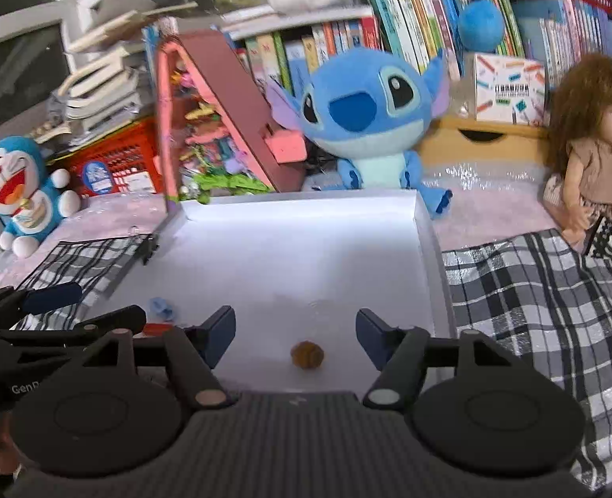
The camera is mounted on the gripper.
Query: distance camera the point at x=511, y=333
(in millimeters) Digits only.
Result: 170
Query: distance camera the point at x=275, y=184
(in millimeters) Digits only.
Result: 330
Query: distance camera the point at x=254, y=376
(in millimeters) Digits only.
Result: 195
